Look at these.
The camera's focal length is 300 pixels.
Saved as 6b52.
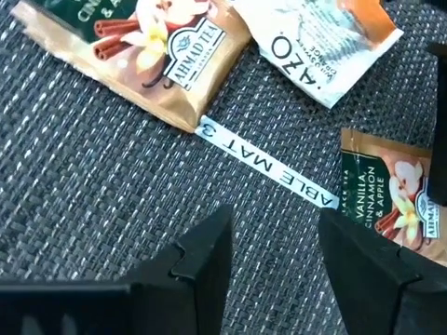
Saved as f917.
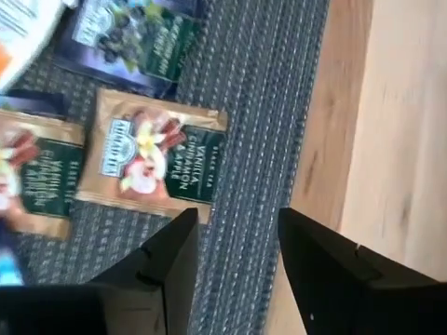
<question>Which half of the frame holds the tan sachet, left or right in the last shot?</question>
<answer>Left</answer>
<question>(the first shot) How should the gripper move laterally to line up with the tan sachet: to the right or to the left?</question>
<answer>Right</answer>
